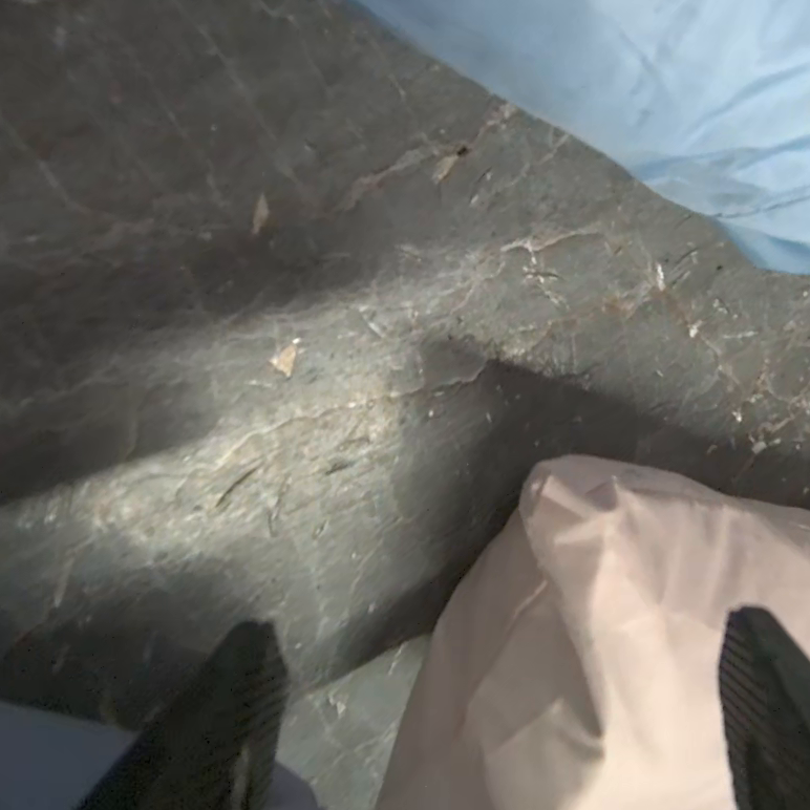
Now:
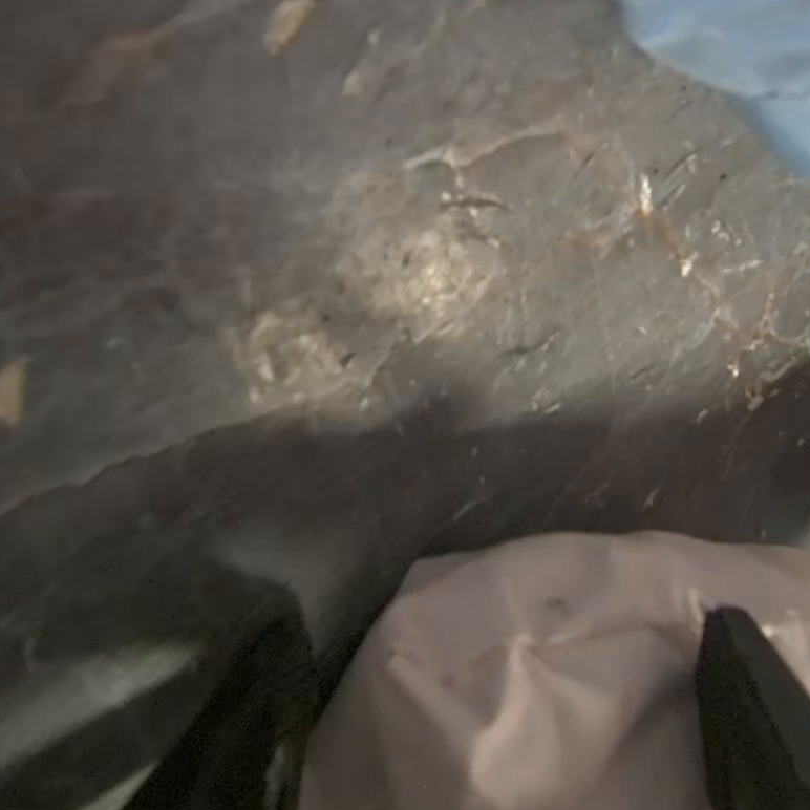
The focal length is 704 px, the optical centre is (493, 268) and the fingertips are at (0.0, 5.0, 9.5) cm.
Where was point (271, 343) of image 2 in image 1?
[421, 348]
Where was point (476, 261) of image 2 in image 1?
[542, 311]
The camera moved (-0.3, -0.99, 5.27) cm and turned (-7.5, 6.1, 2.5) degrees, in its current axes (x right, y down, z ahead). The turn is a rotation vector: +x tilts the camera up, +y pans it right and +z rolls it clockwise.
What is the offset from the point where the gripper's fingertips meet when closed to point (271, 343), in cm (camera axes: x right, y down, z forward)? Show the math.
Match in image 1: (421, 348)
Lens distortion: small
Corrected for the turn = (421, 348) rotated by (7.5, -6.1, -2.5) degrees = (346, 261)
Shift in y = 261 - 343 = -82 px
Pixels from centre = 261 - 268 = -7 px
Depth = (focal length * move down - pixels from centre * move ahead) / shift = (704 * (-0.99) - (-7) * 5.27) / (-82) = (-696.96 - (-36.89)) / (-82) = -660.07 / (-82) = 8.0 cm
Right of the camera = (x - centre x) * depth / focal length = (271 - 493) * 8.0 / 704 = -2.5 cm
Down from the camera = (y - centre y) * depth / focal length = (343 - 268) * 8.0 / 704 = 0.9 cm
Offset = (right, down, depth) - fingertips = (-2.5, 0.9, 8.0) - (0.0, 5.0, 9.5) = (-2.5, -4.1, -1.5) cm
If I closed now, would that point be between the fingertips? no
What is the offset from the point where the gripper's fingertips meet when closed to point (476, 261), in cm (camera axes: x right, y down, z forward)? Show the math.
Match in image 1: (542, 311)
Lens distortion: small, but non-square pixels can throw off triangulation
Depth: about 9.2 cm
Right of the camera = (x - centre x) * depth / focal length = (476 - 493) * 9.2 / 704 = -0.2 cm
Down from the camera = (y - centre y) * depth / focal length = (261 - 268) * 9.2 / 704 = -0.1 cm
Offset = (right, down, depth) - fingertips = (-0.2, -0.1, 9.2) - (0.0, 5.0, 9.5) = (-0.2, -5.1, -0.3) cm
If I closed now, would that point be between the fingertips? no
